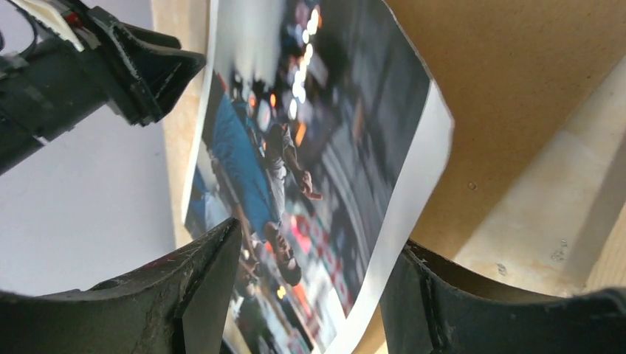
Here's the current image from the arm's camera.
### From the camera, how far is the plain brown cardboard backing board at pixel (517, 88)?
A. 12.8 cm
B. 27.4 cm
A.

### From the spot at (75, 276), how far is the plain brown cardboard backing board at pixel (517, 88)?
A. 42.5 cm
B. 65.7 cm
B.

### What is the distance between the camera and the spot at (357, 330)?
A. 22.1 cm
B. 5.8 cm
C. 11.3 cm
A.

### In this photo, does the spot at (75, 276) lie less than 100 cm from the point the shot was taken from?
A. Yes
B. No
A.

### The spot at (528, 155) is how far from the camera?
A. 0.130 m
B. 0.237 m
A.

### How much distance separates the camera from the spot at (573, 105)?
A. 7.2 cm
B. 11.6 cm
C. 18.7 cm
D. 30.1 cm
B.

